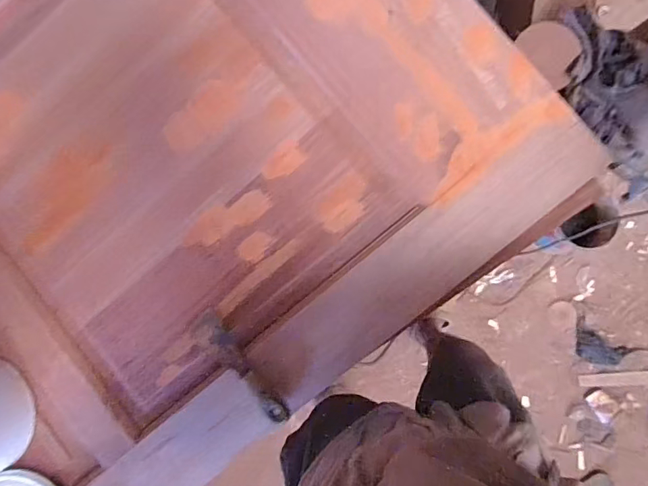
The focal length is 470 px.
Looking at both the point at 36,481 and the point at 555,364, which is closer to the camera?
the point at 36,481

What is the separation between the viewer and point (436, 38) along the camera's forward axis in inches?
23.88

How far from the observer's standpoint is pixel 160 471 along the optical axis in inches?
25.40

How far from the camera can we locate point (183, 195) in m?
0.651

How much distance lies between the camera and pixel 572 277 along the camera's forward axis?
1472 mm

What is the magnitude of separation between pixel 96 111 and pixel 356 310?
1.516 feet

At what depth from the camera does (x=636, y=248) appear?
1461 millimetres

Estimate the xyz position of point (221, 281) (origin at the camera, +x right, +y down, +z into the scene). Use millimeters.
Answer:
(-141, 52, 647)

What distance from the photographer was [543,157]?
0.589 meters

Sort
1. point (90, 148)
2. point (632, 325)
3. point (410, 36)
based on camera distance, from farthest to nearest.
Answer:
1. point (632, 325)
2. point (90, 148)
3. point (410, 36)

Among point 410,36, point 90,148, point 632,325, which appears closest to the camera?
point 410,36

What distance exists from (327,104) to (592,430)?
1425mm

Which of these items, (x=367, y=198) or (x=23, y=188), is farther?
(x=23, y=188)

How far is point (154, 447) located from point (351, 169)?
0.469 m

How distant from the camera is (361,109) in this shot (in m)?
0.625

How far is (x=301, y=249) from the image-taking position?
2.076 ft

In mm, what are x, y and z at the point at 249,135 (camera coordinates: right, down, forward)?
(-102, -147, 642)

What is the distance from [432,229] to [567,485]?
0.350 metres

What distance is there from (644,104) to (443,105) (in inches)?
10.41

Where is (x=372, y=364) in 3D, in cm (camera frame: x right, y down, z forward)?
(16.1, 39.8, 155.0)

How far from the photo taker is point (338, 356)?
2.029 feet

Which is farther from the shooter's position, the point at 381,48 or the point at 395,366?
the point at 395,366

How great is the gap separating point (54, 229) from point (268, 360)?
0.376 m
